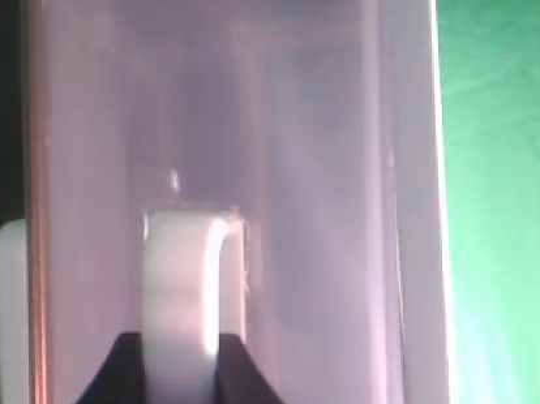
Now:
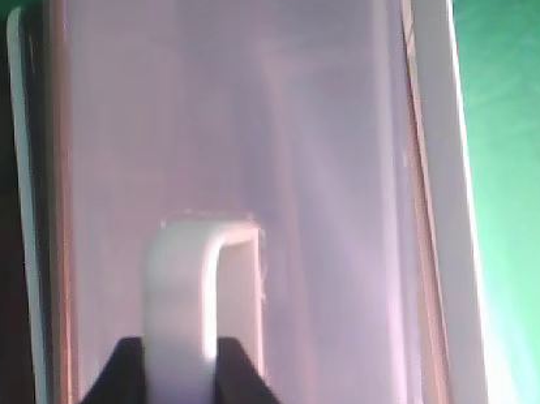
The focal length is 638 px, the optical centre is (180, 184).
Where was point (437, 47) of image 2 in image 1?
[414, 4]
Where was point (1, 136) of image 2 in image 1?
out of view
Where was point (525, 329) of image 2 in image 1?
[507, 339]
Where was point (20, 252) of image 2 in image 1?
out of view
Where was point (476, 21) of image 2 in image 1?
out of view
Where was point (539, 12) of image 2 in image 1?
out of view
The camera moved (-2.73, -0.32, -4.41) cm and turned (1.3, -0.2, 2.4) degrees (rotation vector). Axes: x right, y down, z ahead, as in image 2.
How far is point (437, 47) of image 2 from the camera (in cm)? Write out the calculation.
In image 1: (414, 4)
Lens distortion: small
Corrected for the turn = (414, 4) rotated by (-1.3, 0.2, -2.4) degrees = (408, 10)
Disparity in y = 10 − 47 = -37 px
Pixels from centre = 10 − 184 = -174 px
Depth = (focal length × move down − pixels from centre × move ahead) ÷ disparity = (638 × (-0.32) − (-174) × (-4.41)) ÷ (-37) = (-204.16 − 767.34) ÷ (-37) = -971.5 ÷ (-37) = 26.3 cm
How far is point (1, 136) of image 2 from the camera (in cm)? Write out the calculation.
In image 1: out of view, so can't triangulate
Depth by eye ≈ 32.1 cm
